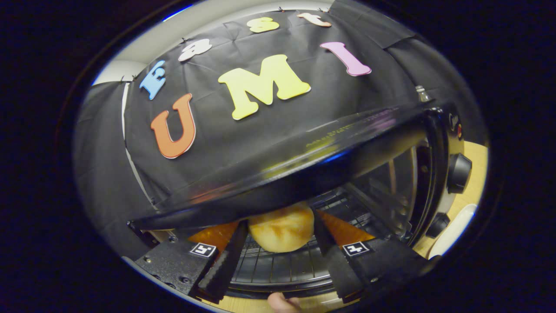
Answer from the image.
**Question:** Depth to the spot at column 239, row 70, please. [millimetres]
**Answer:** 503mm

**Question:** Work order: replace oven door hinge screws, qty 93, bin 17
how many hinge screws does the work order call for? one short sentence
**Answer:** The work order calls for 93 hinge screws.

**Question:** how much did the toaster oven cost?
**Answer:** I can't tell the oven's price from a photo.

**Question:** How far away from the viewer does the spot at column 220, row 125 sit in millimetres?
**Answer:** 517mm

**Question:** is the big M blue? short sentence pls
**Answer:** No, the big M is yellow.

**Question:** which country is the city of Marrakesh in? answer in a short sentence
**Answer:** Marrakesh is in Morocco.

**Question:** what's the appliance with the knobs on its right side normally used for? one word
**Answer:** Cooking

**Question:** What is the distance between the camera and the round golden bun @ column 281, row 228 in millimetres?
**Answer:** 105mm

